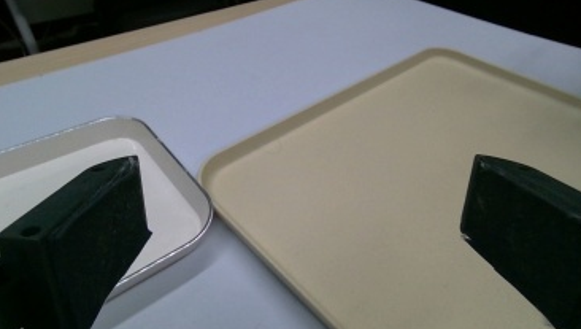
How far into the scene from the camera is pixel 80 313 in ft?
0.210

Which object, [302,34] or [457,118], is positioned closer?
[457,118]

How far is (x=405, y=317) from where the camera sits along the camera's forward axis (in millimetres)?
191

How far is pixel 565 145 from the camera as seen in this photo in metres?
0.328

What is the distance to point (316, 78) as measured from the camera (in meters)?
0.387

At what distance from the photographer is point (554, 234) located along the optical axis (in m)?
0.070

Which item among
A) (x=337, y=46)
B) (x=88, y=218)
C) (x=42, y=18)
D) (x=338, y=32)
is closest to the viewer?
(x=88, y=218)

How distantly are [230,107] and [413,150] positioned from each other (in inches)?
6.78

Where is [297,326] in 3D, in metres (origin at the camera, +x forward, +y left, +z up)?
(0.184, -0.004, -0.087)

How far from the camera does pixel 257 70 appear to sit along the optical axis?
39.1 centimetres

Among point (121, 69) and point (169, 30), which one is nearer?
point (121, 69)

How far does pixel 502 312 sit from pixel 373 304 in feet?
0.246

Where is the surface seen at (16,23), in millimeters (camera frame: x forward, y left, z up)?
(1257, 1028, 531)

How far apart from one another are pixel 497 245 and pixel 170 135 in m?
0.263

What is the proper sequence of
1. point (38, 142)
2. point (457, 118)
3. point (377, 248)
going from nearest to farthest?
point (377, 248), point (38, 142), point (457, 118)

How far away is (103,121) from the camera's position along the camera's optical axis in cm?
27.3

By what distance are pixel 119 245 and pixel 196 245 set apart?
12.6 centimetres

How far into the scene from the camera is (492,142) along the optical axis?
323 mm

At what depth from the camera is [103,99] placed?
12.79 inches

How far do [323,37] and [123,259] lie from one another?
0.449 meters

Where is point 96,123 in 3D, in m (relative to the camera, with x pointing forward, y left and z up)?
(0.271, 0.156, 0.033)

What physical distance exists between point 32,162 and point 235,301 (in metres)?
0.191

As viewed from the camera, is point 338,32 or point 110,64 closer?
point 110,64
